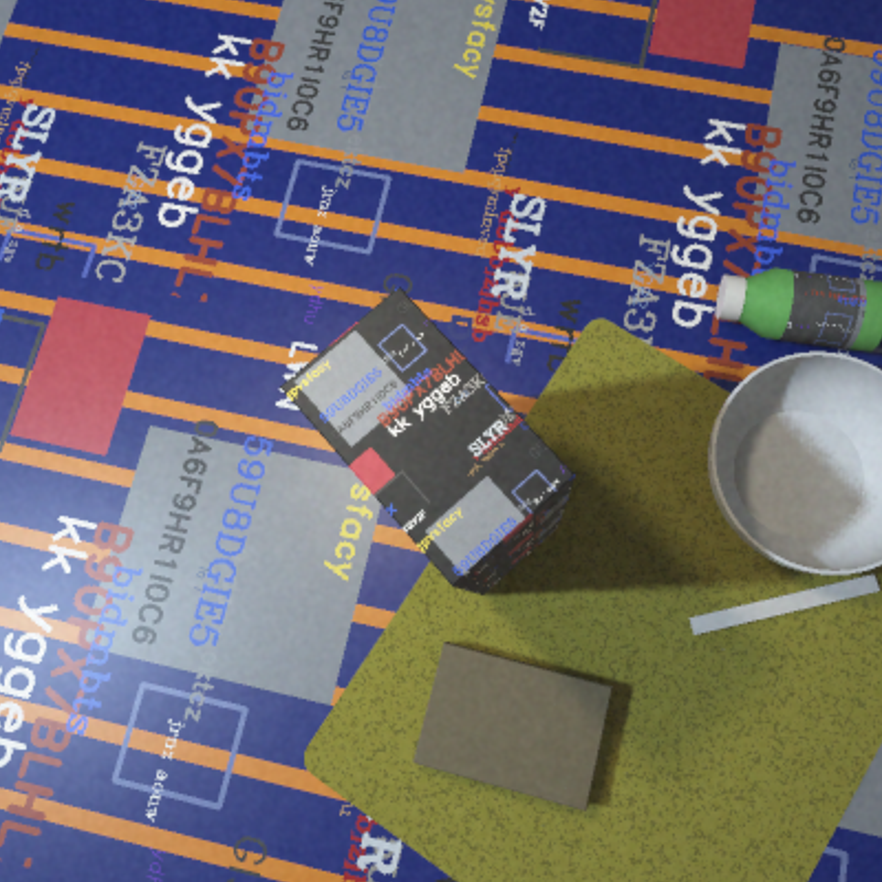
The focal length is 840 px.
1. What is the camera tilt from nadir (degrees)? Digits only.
13
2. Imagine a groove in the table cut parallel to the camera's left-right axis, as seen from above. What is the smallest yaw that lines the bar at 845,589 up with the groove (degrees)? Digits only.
12
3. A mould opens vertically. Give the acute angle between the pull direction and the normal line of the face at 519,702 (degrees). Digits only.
0
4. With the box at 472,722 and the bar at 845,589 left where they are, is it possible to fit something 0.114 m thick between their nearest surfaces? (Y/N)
N
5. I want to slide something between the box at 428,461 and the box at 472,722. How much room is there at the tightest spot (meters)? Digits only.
0.034
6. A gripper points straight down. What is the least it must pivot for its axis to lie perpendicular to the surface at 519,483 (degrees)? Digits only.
0
